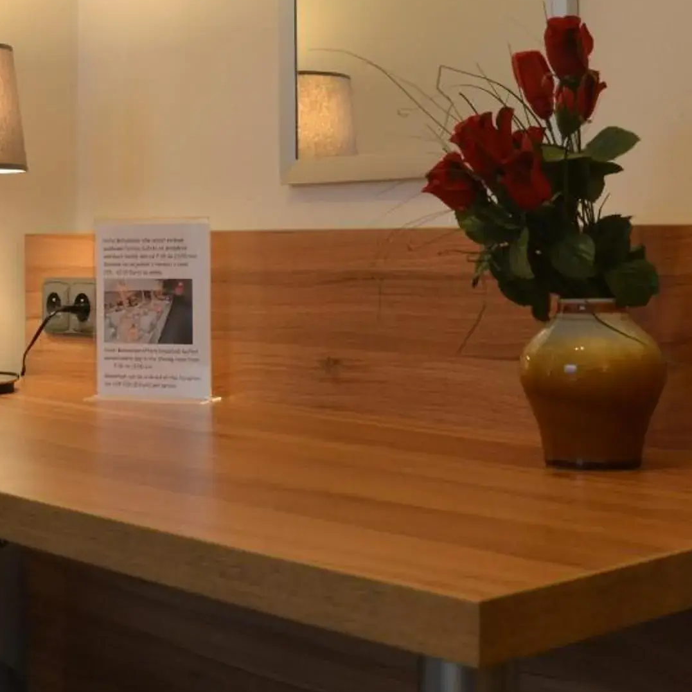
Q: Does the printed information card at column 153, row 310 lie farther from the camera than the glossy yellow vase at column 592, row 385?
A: Yes
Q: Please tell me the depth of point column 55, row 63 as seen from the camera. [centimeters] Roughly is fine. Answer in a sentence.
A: The distance from the camera to point column 55, row 63 is 345 cm.
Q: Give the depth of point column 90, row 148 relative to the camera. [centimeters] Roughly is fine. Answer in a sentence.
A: Relative to the camera, point column 90, row 148 sits at a depth of 345 cm.
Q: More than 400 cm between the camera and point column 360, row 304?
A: No
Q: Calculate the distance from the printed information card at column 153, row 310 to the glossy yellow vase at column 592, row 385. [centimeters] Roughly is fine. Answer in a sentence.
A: The distance separating the printed information card at column 153, row 310 and the glossy yellow vase at column 592, row 385 is roughly 95 cm.
